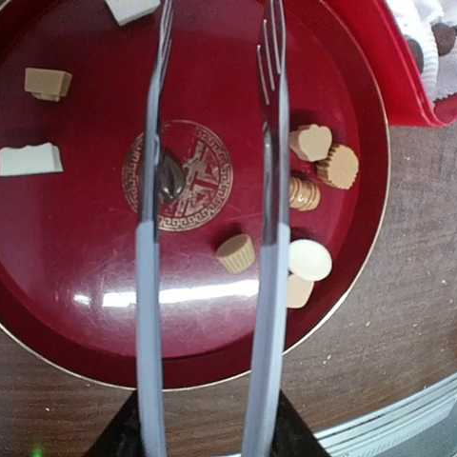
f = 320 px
Does moving the tan chocolate at (x=338, y=170) leftward, as the camera sees it, eat into the gap between it and the tan cube at (x=48, y=85)?
=> yes
To keep clear of the tan cube at (x=48, y=85), which way should the gripper head, left or right, from the camera's view?
=> right
Pulling the red box at (x=369, y=19) to centre it in the picture: is the leading edge its left or right side?
=> left
Of two statements, 'the round dark-red plate at (x=41, y=243) is left of the centre' and 'the round dark-red plate at (x=41, y=243) is right of the centre', which is false, the second or the first?
=> the second
